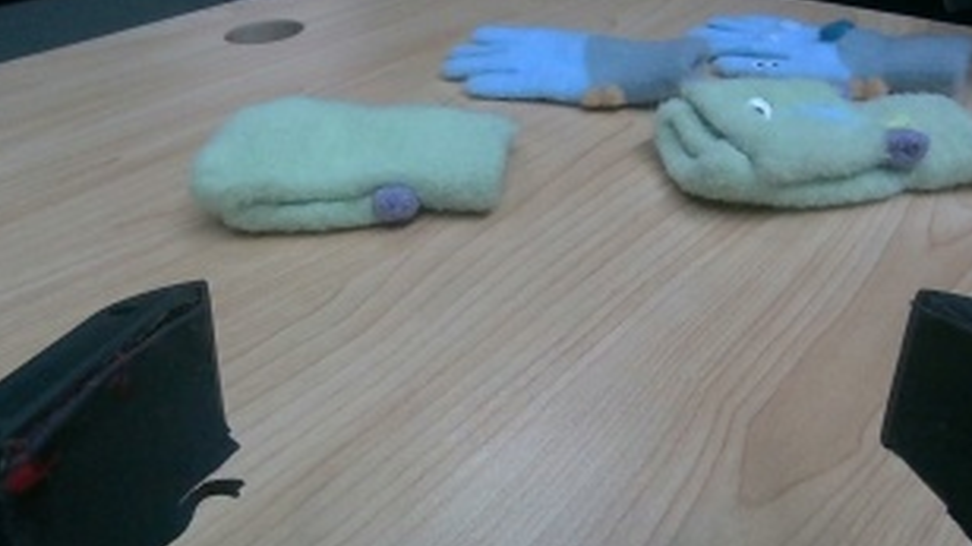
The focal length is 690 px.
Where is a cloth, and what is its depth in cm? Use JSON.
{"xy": [588, 71], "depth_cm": 32.5}
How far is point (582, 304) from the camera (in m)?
0.20
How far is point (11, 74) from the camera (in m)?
0.40
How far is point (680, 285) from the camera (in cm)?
20.9
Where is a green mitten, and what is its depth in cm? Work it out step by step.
Pixel: (314, 165)
Opposite edges: (197, 164), (503, 164)
Size in the image = 503 − 197 = 306 px
True size ≈ 10.6 cm
Distance from the camera = focal length × true size / size in the image = 690 × 10.6 / 306 = 23.9 cm
